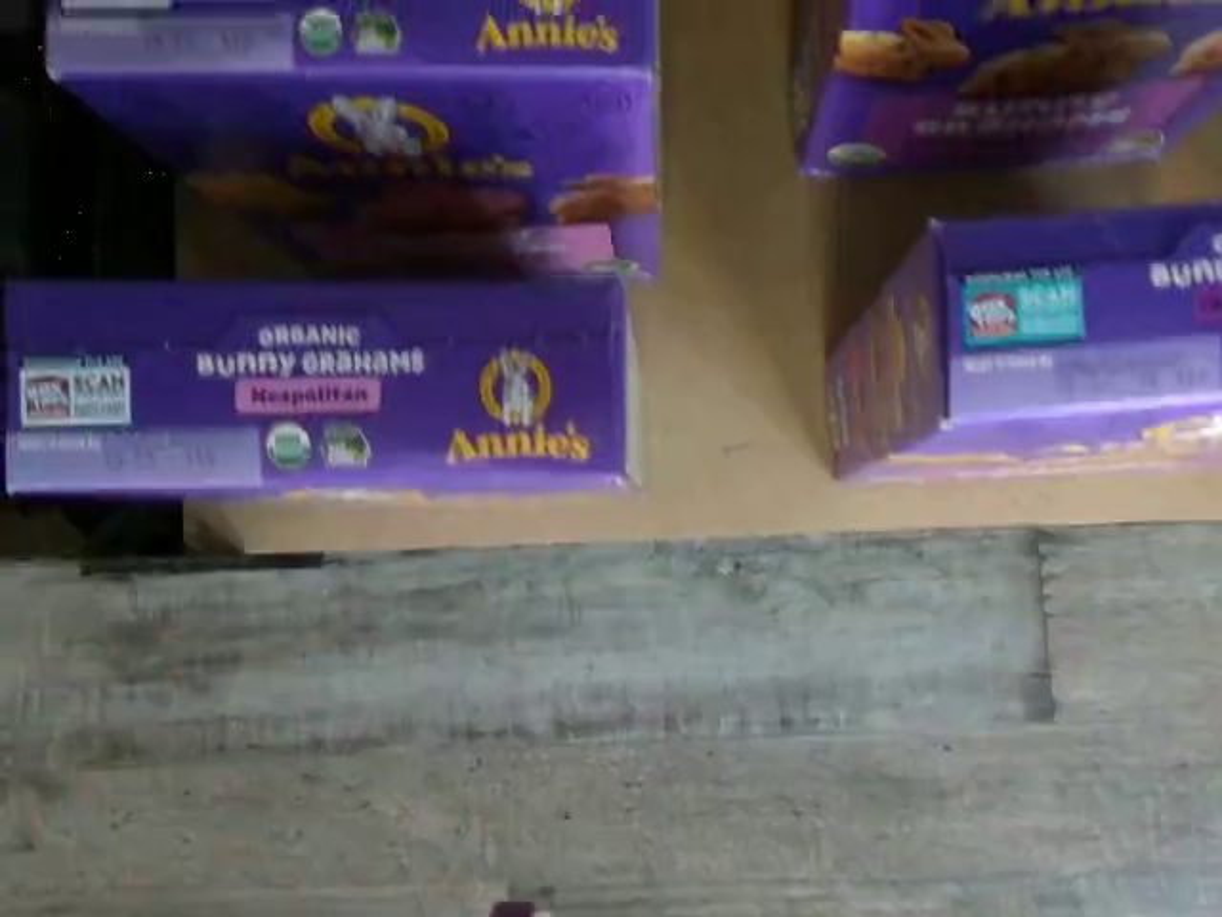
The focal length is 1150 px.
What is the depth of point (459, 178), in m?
0.322
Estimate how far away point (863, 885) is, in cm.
50.0
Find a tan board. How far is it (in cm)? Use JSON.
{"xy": [778, 256], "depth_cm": 45.2}
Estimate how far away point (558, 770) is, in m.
0.512
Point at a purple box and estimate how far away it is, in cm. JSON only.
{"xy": [163, 390], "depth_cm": 25.2}
